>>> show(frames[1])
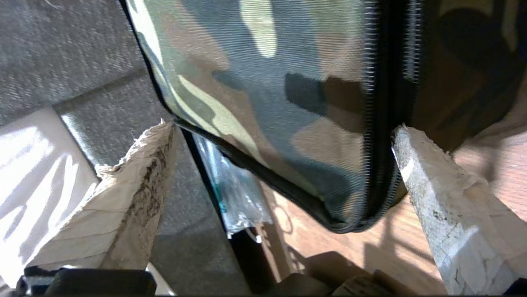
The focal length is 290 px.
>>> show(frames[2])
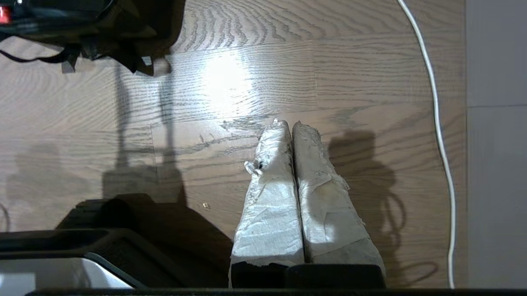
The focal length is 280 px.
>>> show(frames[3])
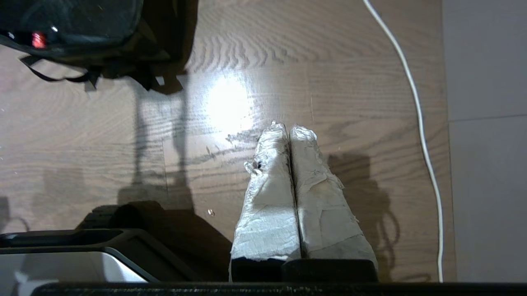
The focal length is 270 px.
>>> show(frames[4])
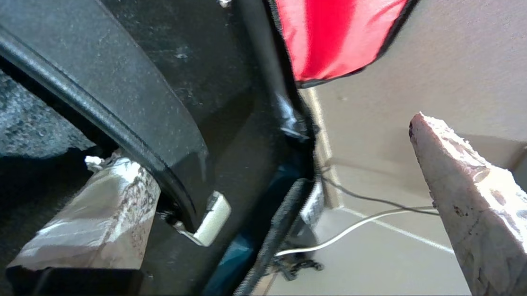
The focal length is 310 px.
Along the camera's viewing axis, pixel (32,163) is 105 millimeters out.
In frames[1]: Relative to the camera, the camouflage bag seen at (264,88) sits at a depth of 181 millimeters.
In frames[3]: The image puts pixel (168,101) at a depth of 563 millimeters.
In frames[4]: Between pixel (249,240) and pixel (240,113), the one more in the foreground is pixel (240,113).
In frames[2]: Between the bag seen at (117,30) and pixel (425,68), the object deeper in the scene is pixel (425,68).
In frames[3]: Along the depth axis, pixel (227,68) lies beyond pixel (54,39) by 134 millimeters.
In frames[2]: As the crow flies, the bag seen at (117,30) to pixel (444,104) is 566 millimeters.
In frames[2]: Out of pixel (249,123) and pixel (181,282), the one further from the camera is pixel (249,123).
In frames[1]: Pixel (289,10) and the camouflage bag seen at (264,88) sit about 53 millimeters from each other.
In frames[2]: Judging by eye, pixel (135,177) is 563 millimeters from the camera.
